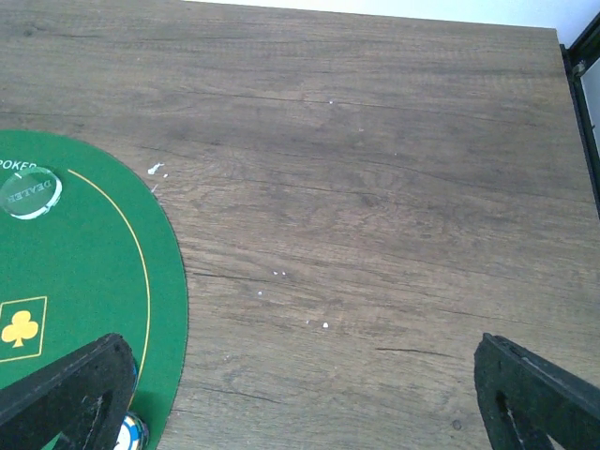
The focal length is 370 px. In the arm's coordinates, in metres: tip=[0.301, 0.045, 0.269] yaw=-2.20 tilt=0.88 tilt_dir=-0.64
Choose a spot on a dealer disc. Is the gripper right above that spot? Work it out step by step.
Dealer disc: at (30, 191)
Spot straight below the gripper: (298, 386)
Offset right in the image ≈ -0.296 m
Offset up in the image ≈ 0.190 m
Image right, in the arm's axes = (cos(yaw), sin(yaw)) = (cos(-2.20), sin(-2.20)) = (-0.589, -0.808)
Image up, in the arm's axes = (-sin(yaw), cos(yaw)) = (0.808, -0.589)
Move = offset right × image right + offset up × image up = -0.296 × (-0.589, -0.808) + 0.190 × (0.808, -0.589) = (0.328, 0.127) m
New position = tip + move = (0.301, 0.045) + (0.328, 0.127) = (0.629, 0.172) m
Length of the move = √(0.328² + 0.127²) = 0.352 m
Lined up (within 0.02 m)? 0.352 ≥ 0.02, so no
